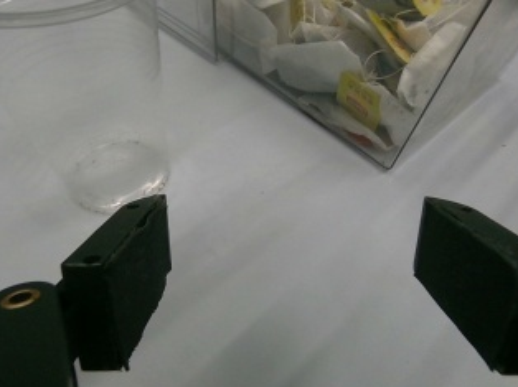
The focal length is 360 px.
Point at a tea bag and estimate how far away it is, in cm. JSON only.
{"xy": [312, 63], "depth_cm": 18.6}
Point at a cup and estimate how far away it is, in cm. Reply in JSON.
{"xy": [61, 55], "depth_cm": 9.4}
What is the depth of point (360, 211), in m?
0.174
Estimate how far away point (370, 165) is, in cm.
19.2
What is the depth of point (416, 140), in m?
0.185
